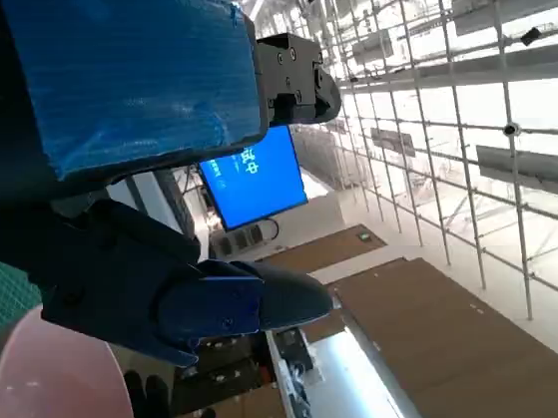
what depth is the surface at (x=471, y=120) at Answer: approximately 11.2 ft
Tell me whether the surface at (x=533, y=45) is closer to the camera than the surface at (x=271, y=192). (yes/no) Answer: no
What's the range from the camera to the surface at (x=478, y=69)? Answer: approximately 10.2 ft
